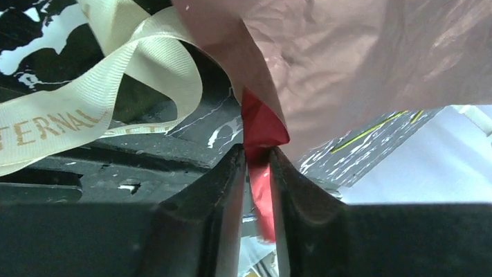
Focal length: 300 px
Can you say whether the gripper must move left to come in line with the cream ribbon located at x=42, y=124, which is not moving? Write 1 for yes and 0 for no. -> 1
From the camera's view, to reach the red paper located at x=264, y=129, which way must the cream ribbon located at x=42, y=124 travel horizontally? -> right
